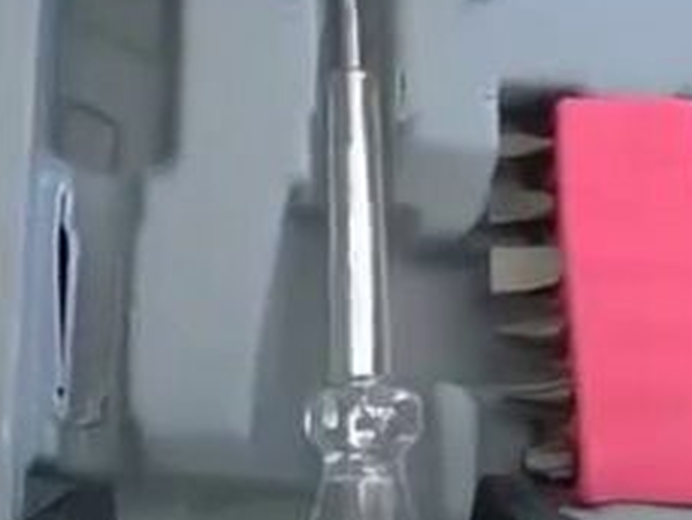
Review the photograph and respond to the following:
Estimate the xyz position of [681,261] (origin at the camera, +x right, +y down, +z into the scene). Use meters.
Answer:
(0.037, 0.001, 0.118)

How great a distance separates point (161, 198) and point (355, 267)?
2.4 cm

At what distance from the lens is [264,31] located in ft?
0.386

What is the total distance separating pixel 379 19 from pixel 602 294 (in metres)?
0.043

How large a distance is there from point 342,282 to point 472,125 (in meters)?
0.023

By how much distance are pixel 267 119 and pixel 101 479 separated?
0.045m

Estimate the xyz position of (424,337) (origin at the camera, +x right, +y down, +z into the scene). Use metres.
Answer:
(0.009, 0.010, 0.121)

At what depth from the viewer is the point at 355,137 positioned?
4.72 inches

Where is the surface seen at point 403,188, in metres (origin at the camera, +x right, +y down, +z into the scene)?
(0.006, -0.008, 0.119)

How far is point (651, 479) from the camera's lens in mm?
110

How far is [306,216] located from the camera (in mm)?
118

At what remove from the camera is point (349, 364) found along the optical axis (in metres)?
0.112

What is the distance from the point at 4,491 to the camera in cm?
9.2

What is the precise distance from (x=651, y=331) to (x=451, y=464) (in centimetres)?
2.6

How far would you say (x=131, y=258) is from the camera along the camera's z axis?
10.9 cm

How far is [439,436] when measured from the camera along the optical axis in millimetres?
112

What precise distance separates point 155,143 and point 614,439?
0.063m

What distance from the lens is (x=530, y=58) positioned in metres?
0.123
